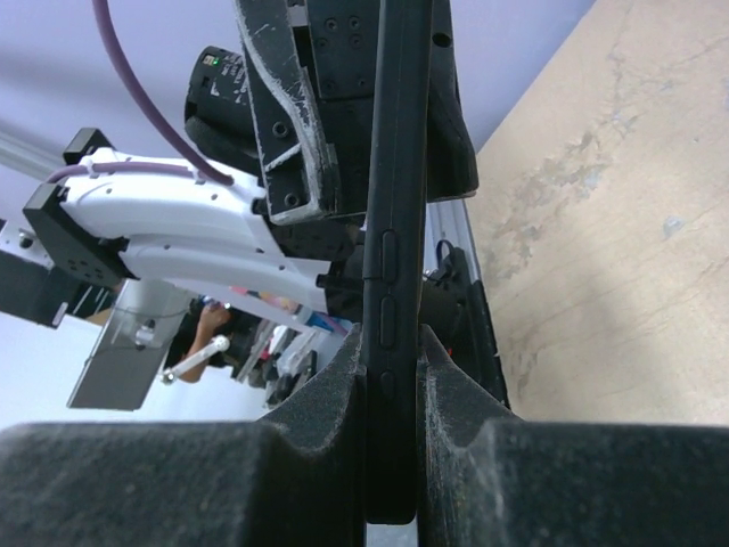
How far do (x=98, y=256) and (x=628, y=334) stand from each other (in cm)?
43.4

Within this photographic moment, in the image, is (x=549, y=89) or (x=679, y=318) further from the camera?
(x=549, y=89)

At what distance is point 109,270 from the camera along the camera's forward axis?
0.466 m

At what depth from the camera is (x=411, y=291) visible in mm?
108

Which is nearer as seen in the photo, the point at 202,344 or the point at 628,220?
the point at 628,220

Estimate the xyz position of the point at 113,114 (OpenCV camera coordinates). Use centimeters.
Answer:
(-33.5, -21.2, 68.5)

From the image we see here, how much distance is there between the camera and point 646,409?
11.13 inches

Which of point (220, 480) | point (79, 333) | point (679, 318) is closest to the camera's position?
point (220, 480)

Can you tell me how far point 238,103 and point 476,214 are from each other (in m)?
0.367

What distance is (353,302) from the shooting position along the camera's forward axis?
44.3 cm

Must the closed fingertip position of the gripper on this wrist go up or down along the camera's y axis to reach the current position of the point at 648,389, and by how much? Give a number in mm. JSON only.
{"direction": "down", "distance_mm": 52}

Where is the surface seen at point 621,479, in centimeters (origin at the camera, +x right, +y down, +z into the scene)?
(1.7, 1.4, 3.1)

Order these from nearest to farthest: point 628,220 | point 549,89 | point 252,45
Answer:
point 252,45, point 628,220, point 549,89

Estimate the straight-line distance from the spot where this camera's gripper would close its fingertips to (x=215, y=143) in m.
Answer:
0.211

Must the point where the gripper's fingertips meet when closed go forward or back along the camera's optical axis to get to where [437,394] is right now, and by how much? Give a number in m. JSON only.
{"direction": "back", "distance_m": 0.061}

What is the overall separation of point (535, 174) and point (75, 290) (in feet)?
3.621

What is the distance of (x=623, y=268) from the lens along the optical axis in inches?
13.49

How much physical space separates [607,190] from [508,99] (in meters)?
0.290

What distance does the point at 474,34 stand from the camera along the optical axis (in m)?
0.591

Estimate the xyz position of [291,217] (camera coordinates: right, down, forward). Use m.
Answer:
(-0.029, -0.022, 0.199)

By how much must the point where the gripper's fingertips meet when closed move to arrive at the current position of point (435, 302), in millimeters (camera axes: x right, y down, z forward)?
(62, 11, 335)

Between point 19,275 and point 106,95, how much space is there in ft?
2.251

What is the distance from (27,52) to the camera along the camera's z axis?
63.8 centimetres

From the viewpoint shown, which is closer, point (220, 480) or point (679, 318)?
point (220, 480)

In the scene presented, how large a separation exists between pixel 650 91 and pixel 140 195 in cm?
41.6

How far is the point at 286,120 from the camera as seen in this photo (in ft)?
0.679

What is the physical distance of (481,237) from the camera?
55.6cm
